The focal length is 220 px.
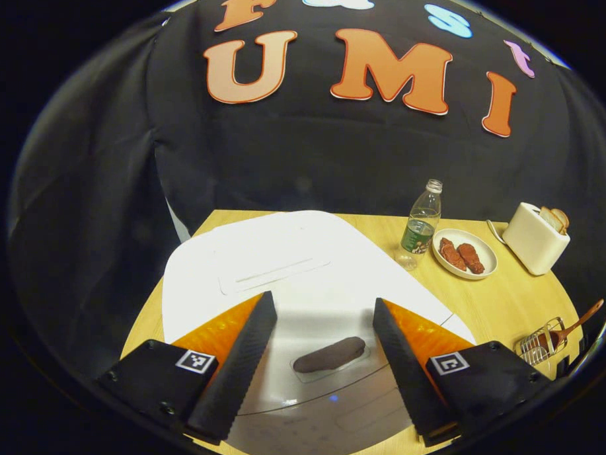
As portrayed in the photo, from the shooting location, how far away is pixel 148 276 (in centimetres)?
67.9

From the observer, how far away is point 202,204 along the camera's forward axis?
0.811 metres

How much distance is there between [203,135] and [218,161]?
0.120 m

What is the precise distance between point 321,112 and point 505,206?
83.4cm

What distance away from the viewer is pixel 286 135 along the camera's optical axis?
57.1 centimetres

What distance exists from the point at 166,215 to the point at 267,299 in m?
0.863

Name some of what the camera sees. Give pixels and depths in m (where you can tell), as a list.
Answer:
- rice cooker (297, 278)
- bottle (419, 224): 0.350 m

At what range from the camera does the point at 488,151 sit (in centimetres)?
46.5

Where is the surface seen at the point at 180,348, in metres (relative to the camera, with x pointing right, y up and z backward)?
(-0.062, -0.066, -0.075)

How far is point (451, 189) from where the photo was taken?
1.927 ft

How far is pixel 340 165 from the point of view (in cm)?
60.7

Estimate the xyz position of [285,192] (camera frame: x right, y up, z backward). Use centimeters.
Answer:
(-5.9, 13.3, -70.4)

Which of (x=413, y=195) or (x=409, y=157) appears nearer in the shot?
(x=409, y=157)

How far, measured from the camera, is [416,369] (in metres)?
0.064

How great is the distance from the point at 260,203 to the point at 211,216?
0.605 feet

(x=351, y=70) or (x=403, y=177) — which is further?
(x=403, y=177)

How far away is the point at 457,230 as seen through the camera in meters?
0.486
